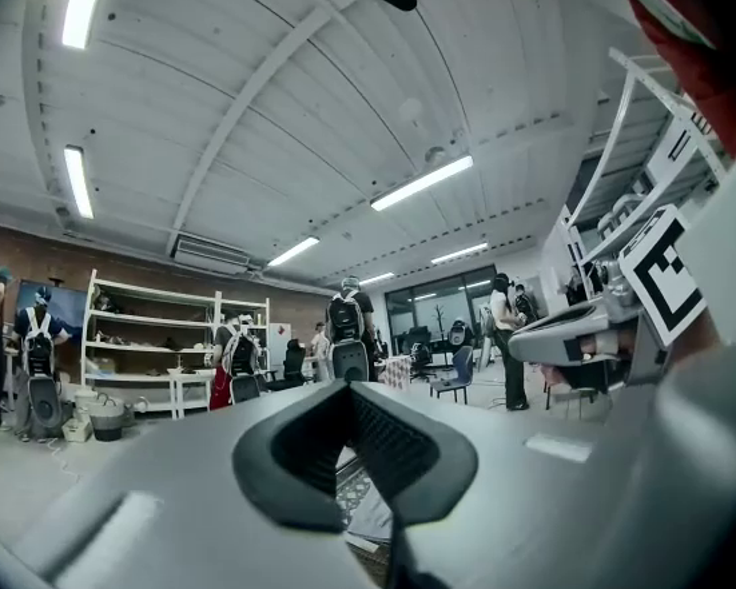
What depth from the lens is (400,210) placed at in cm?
306.8

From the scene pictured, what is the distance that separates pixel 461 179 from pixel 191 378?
4.220m

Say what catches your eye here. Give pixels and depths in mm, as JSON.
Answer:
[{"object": "white shelf", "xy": [164, 345], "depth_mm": 2121}]

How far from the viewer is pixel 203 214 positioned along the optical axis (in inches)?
89.17

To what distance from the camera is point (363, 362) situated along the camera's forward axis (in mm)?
1706

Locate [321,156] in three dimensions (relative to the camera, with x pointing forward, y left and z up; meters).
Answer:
(1.862, 0.480, 1.503)

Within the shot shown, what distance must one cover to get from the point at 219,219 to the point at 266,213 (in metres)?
0.787

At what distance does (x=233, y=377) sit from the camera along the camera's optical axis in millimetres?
1676

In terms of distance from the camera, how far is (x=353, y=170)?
83.96 inches

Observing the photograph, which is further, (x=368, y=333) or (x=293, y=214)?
(x=293, y=214)

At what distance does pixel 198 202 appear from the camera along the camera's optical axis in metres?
2.016

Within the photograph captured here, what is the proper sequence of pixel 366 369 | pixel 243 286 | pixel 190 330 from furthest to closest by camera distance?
pixel 243 286, pixel 190 330, pixel 366 369

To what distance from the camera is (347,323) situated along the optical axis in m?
1.838

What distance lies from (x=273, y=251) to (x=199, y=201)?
1.855 metres

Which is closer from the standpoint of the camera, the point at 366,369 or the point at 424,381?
the point at 366,369

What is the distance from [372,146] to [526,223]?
12.850 ft

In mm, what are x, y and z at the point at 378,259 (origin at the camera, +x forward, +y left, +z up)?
(4914, -271, 859)

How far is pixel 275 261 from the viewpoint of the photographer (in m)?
3.326
